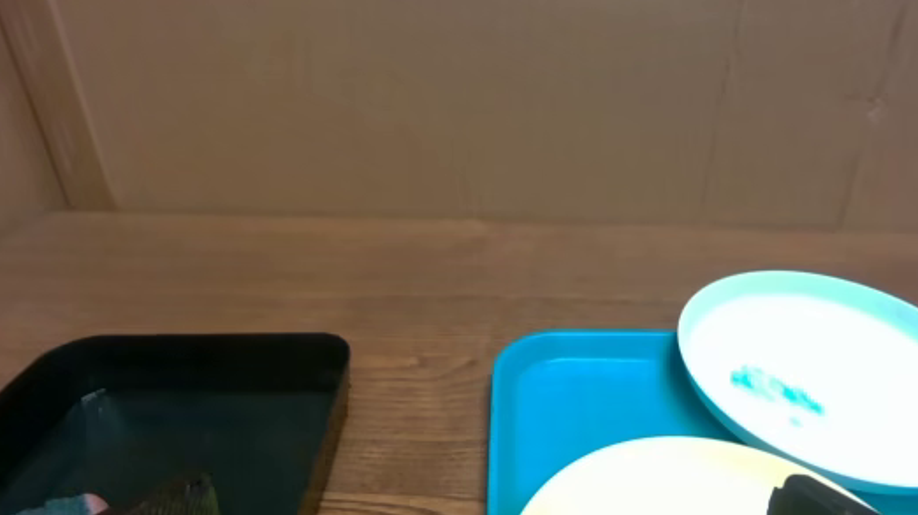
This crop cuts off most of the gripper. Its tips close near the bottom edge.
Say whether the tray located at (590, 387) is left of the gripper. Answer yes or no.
no
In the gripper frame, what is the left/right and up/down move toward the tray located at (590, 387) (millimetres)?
61 mm right, then 141 mm down
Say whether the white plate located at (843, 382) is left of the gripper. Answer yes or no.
no
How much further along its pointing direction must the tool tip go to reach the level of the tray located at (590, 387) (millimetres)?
235 mm
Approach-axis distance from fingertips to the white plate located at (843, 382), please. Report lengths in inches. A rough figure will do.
9 in
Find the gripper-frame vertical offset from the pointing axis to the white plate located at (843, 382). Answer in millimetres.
132 mm down
